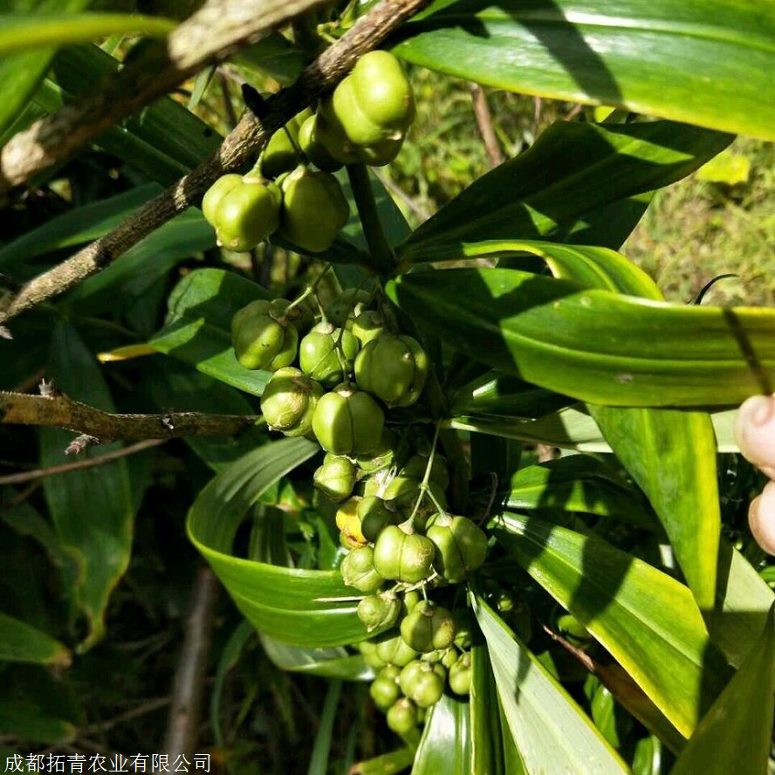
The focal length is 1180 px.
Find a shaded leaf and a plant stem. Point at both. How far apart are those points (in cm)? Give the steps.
Shaded leaf: pixel (564, 183), depth ≈ 24.8 cm
Plant stem: pixel (371, 220), depth ≈ 23.6 cm
Offset across the image ≈ 4.1 cm
Depth offset = 24.8 - 23.6 = 1.2 cm
Straight-line distance = √(offset across the image² + depth offset²) = √(4.1² + 1.2²) = 4.3 cm
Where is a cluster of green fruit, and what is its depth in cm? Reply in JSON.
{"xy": [322, 146], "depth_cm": 21.3}
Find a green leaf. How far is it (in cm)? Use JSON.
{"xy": [660, 436], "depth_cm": 22.0}
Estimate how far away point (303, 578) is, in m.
0.302
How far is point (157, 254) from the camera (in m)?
0.366
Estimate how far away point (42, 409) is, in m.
0.236
